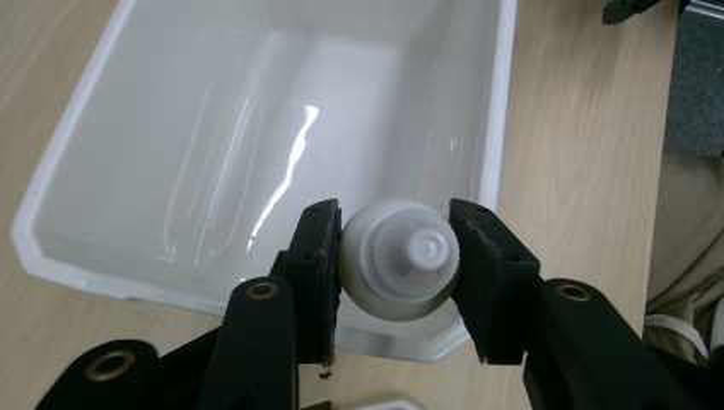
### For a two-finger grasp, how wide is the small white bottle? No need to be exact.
~28 mm

